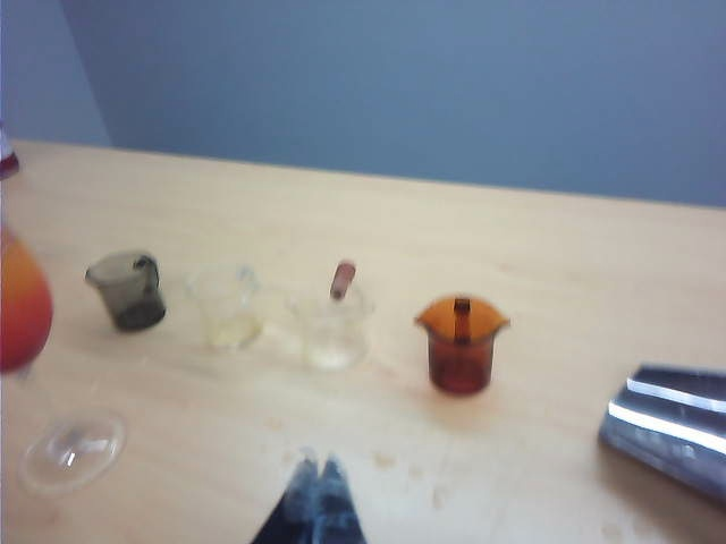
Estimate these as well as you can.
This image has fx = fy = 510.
Measured end to end, the smoky grey cup near column 129, row 292 is approximately 8 cm.
In this image, the depth of the smoky grey cup near column 129, row 292 is roughly 48 cm.
